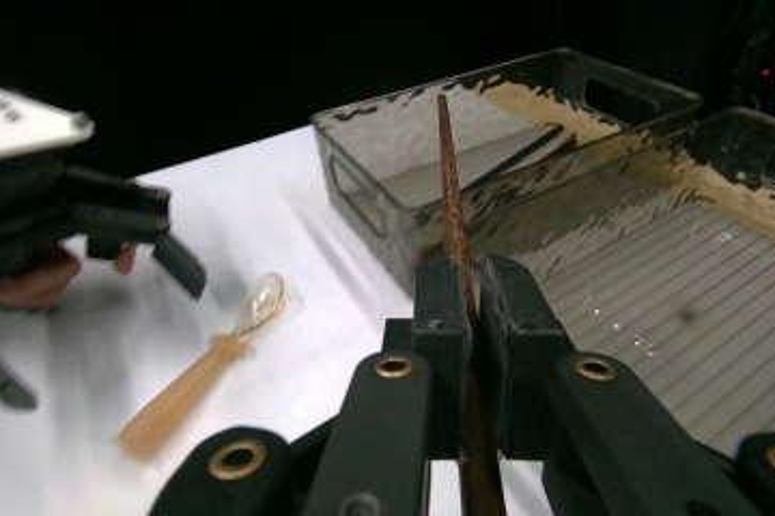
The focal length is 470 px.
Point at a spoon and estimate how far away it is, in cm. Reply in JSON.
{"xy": [151, 424], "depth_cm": 23.6}
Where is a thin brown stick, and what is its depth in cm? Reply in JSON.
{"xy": [478, 461], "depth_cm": 7.8}
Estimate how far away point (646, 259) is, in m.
0.327
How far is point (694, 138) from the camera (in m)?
0.326
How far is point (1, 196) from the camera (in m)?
0.233
